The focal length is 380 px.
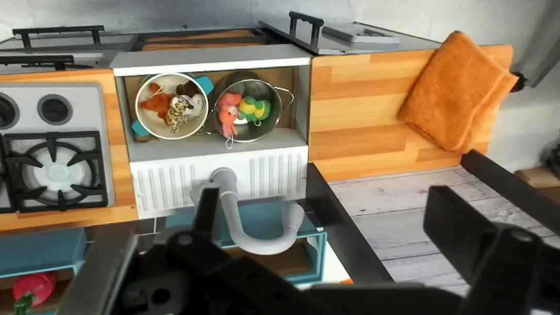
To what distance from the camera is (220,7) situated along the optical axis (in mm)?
1120

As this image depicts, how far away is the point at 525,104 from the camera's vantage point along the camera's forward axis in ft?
5.133

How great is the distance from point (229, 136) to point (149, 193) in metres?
0.181

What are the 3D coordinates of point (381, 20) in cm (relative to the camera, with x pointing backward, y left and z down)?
(-126.3, -33.1, -45.0)

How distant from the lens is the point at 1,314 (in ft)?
1.855

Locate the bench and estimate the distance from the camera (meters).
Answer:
[356,98], 0.699 meters

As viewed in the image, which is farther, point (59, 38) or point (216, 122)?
point (59, 38)

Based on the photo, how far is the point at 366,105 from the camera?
70.9 centimetres

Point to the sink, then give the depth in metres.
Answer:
(211, 59), 0.669 metres

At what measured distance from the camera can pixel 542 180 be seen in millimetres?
1779

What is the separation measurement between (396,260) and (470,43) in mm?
422

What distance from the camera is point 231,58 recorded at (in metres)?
0.671

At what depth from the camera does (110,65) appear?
0.626m

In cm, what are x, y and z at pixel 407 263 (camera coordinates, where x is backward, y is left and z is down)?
(-56.3, -18.6, 15.6)

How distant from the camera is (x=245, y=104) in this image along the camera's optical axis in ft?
2.335

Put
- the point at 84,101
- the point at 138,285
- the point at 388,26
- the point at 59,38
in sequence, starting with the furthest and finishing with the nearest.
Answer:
the point at 388,26
the point at 59,38
the point at 84,101
the point at 138,285

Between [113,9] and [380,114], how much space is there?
808 millimetres

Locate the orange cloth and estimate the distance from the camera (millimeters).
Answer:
[454, 94], 738 millimeters

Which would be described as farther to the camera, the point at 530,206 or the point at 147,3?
the point at 147,3
